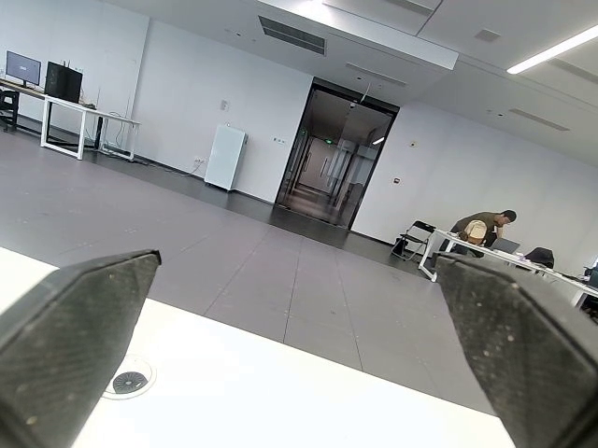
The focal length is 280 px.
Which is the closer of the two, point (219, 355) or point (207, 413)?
point (207, 413)

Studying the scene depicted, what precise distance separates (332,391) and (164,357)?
20.6 cm

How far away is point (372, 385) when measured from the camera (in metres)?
0.397

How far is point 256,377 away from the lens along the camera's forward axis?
13.38 inches

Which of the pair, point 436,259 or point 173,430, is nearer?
point 436,259

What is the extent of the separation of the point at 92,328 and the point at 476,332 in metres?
0.092

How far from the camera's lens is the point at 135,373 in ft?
0.948

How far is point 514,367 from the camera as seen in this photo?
60 mm

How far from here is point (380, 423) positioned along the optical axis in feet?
1.107

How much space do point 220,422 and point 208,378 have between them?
0.053 m

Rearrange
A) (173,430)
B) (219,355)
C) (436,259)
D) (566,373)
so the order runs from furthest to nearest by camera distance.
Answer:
(219,355) → (173,430) → (436,259) → (566,373)

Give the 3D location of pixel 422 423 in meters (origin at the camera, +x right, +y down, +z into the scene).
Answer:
(0.158, 0.231, 0.359)

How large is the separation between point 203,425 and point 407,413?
10.09 inches

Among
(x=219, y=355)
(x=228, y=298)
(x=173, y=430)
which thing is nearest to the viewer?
(x=173, y=430)

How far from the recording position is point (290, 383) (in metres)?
0.350

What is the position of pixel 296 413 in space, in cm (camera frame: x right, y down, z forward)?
(-0.1, 18.9, 31.2)

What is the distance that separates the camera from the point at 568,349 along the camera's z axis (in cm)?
4.8

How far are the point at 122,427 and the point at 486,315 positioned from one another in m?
0.291

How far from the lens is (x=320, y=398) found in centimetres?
34.4

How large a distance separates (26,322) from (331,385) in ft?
1.240

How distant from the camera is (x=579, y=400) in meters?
0.046

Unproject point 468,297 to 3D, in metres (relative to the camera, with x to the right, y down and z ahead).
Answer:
(0.045, 0.015, 0.075)

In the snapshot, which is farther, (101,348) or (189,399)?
(189,399)
